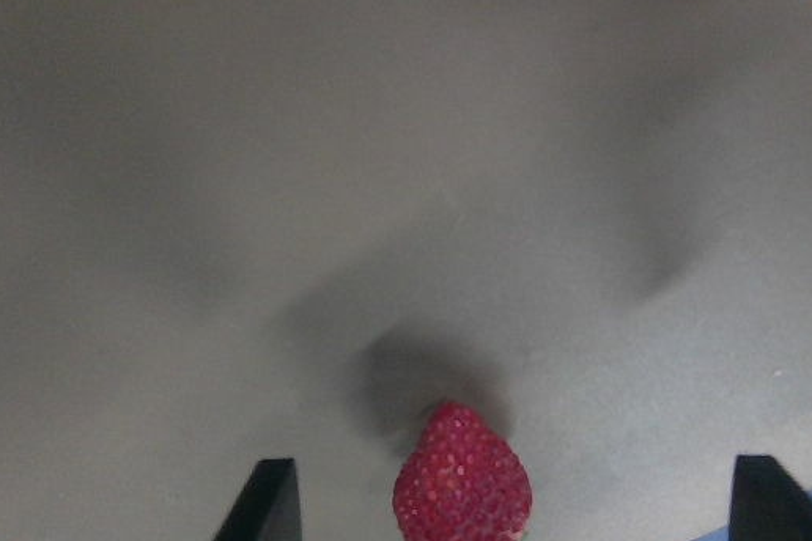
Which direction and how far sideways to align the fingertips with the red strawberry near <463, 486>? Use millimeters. 11 left
